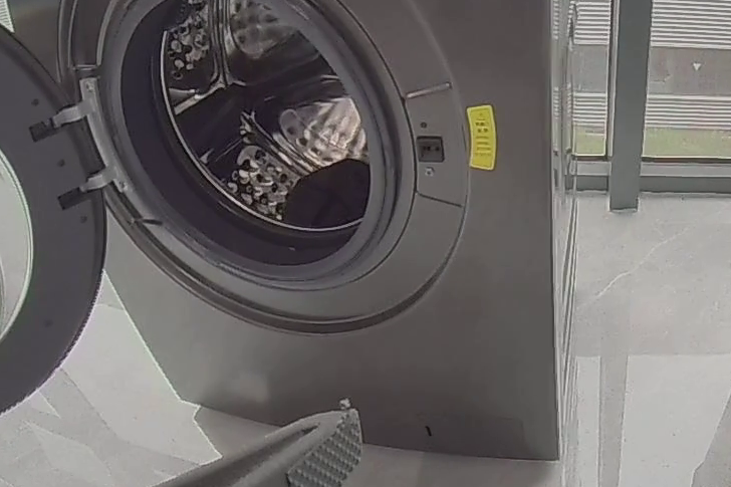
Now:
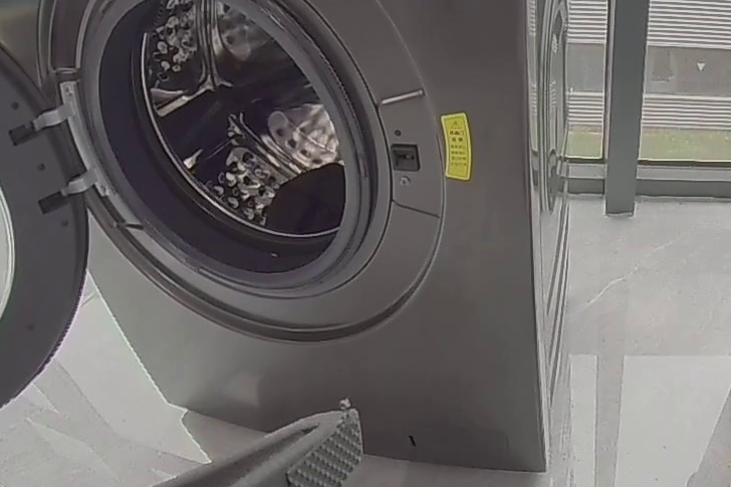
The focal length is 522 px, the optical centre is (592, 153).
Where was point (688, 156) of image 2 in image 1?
[688, 153]
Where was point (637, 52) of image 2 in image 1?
[641, 52]
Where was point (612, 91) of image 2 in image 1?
[616, 90]
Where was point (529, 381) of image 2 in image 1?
[546, 368]
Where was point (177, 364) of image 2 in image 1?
[189, 361]
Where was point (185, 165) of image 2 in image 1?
[201, 161]
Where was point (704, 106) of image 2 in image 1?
[700, 107]
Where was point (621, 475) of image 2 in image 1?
[633, 462]
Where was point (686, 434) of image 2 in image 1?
[695, 422]
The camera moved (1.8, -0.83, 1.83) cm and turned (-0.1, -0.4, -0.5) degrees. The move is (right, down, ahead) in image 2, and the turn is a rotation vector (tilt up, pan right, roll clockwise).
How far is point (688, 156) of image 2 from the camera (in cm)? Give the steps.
In image 1: (688, 153)
Lens distortion: small
With the camera's turn undone = (688, 153) rotated by (0.1, 0.4, 0.5) degrees = (692, 153)
Disparity in x = 692 - 688 = 4 px, too small to triangulate
Depth ≈ 128.3 cm
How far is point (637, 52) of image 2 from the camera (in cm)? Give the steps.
In image 1: (641, 52)
Lens distortion: small
With the camera's turn undone = (641, 52) rotated by (0.1, 0.4, 0.5) degrees = (646, 51)
Disparity in x = 646 - 637 = 9 px, too small to triangulate
Depth ≈ 99.9 cm
